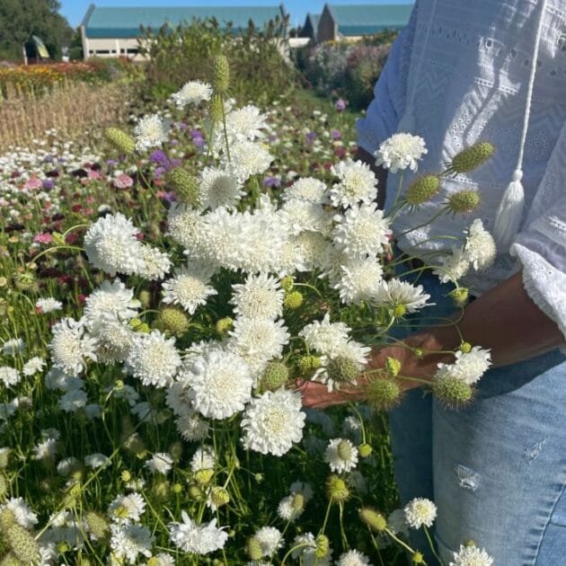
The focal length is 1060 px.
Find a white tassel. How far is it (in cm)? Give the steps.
Pixel: (509, 213)
Edge pixels: (500, 252), (519, 169)
Size in the image = √((519 - 500)² + (252 - 169)²) = 85 px
Physical size ≈ 8.1 cm
Distance from the camera = focal length × physical size / size in the image = 1060 × 8.1 / 85 = 101.0 cm
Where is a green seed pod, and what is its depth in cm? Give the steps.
Pixel: (471, 158)
Edge pixels: (445, 172), (492, 145)
Size in the image = √((492 - 445)² + (172 - 145)²) = 54 px
Physical size ≈ 4.8 cm
Distance from the camera = focal length × physical size / size in the image = 1060 × 4.8 / 54 = 94.2 cm
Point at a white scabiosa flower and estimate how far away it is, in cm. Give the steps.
Pixel: (218, 384)
Edge pixels: (213, 349), (225, 418)
Size in the image = √((225 - 213)² + (418 - 349)²) = 70 px
Physical size ≈ 5.7 cm
Distance from the camera = focal length × physical size / size in the image = 1060 × 5.7 / 70 = 86.3 cm
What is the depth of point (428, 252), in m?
1.064
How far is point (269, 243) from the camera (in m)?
0.900
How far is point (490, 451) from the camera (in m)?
1.084
